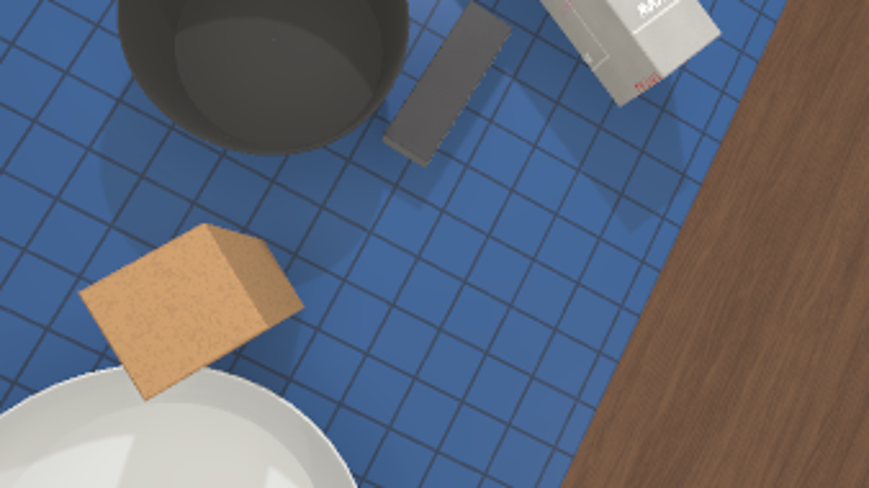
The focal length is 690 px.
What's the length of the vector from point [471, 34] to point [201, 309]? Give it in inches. 9
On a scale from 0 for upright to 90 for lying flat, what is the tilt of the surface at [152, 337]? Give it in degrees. 90
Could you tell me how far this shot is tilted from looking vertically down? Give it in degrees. 6
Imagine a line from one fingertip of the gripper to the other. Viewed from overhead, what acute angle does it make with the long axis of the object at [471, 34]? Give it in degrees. 58
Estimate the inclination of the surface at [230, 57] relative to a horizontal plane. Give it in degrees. 0
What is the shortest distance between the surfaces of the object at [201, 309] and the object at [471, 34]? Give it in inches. 3
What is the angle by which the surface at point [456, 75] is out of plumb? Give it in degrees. 90
